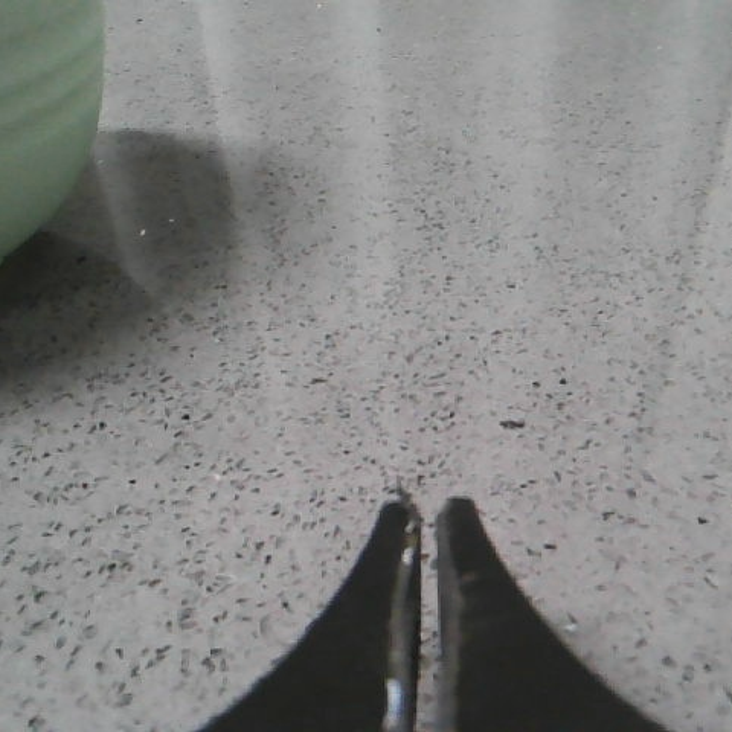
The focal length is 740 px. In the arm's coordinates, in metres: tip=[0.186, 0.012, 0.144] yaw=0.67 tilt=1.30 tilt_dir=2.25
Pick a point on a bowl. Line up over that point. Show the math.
Bowl: pixel (14, 72)
Going straight down, the gripper lands at: (432, 670)
Error right in the picture ≈ -0.093 m
Error up in the picture ≈ 0.111 m
Picture right, in the arm's axes = (cos(yaw), sin(yaw)) = (cos(0.67), sin(0.67)) = (0.784, 0.621)
Picture up, in the arm's axes = (-sin(yaw), cos(yaw)) = (-0.621, 0.784)
Move = error right × picture right + error up × picture up = -0.093 × (0.784, 0.621) + 0.111 × (-0.621, 0.784) = (-0.142, 0.029) m
Target = tip + move = (0.186, 0.012) + (-0.142, 0.029) = (0.044, 0.041) m
Distance to move = √((-0.142)² + 0.029²) = 0.145 m
Lined up to begin with (within 0.02 m)? 0.145 ≥ 0.02, so no
